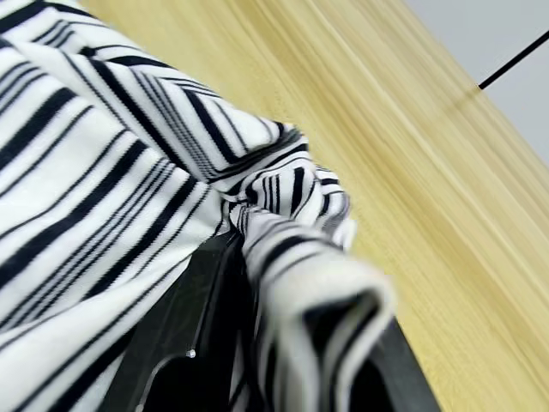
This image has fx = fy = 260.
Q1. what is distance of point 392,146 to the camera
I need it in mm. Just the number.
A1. 218

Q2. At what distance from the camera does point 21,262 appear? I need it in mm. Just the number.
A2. 63

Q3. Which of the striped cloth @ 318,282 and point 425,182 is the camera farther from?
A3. point 425,182

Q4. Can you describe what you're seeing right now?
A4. I see a white cloth with black stripes bunched up around my dark gripper fingers, with a light wood-grain surface behind it and a pale grey area in the top right corner.

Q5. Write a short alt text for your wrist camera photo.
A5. Black gripper fingers at a bunched black-and-white striped cloth on a light wooden surface.

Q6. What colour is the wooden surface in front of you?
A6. It is a light yellowish tan.

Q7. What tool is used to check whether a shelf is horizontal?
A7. A spirit level.

